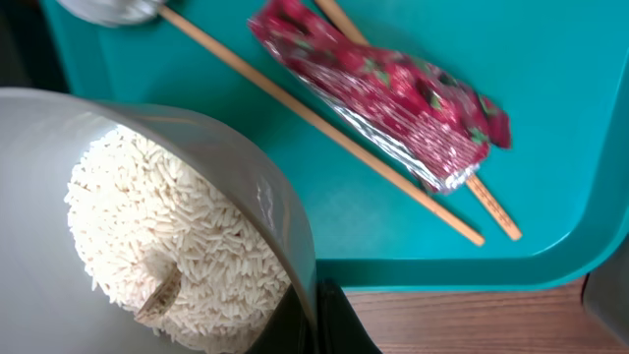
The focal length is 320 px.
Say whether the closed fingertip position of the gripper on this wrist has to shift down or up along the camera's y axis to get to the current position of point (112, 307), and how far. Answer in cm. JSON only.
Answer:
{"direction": "down", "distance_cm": 1.8}

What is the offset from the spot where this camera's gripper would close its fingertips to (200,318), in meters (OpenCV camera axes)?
(-0.042, 0.019, 0.024)

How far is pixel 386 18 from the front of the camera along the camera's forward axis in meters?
0.158

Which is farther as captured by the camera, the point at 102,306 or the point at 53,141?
the point at 102,306

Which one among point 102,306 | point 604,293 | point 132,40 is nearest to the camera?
point 102,306

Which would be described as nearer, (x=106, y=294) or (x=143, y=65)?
(x=106, y=294)

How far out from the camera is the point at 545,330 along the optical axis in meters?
0.227

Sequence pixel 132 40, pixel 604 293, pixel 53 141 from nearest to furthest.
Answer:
pixel 53 141 < pixel 132 40 < pixel 604 293

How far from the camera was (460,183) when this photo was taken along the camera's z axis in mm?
169

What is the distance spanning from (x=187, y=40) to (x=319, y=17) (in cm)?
7.2

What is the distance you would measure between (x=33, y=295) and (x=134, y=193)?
4.8 cm

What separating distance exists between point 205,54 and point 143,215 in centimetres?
9.9

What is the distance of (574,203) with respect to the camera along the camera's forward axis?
18.7cm

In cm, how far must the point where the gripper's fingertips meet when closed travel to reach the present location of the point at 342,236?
11.4

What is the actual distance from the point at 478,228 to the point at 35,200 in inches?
8.53

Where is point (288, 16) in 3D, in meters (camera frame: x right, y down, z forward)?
(-0.013, -0.078, 0.153)

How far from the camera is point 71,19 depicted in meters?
0.161

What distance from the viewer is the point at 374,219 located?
201mm

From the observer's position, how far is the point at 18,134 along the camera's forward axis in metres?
0.091

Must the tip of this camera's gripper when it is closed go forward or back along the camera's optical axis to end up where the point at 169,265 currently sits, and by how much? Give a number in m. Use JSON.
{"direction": "forward", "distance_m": 0.019}

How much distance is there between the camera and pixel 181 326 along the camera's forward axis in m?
0.123

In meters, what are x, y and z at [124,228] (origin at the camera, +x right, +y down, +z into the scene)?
(-0.070, 0.018, 0.116)

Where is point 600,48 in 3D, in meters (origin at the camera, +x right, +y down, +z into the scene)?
(0.140, -0.064, 0.156)

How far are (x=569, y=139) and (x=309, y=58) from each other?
150mm

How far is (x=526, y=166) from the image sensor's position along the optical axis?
0.181m

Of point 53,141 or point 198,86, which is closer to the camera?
point 53,141
